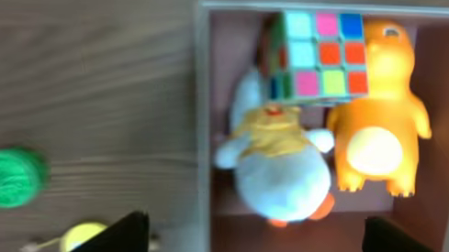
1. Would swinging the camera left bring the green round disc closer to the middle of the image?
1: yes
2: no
1
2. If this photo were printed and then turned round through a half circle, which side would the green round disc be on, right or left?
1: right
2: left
1
